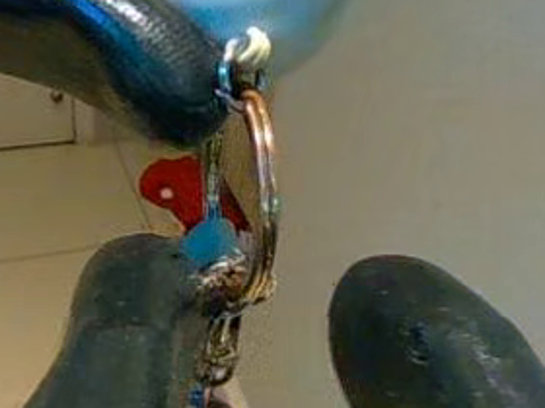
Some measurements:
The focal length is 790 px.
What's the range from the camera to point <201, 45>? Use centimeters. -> Point <201, 45> sits about 9 cm away.
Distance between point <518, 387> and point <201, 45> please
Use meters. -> roughly 0.05 m
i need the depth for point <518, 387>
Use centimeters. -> 7 cm or so.
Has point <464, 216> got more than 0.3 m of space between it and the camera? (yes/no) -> Yes
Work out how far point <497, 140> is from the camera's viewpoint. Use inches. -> 23 in or so.
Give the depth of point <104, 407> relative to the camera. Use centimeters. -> Depth: 6 cm.
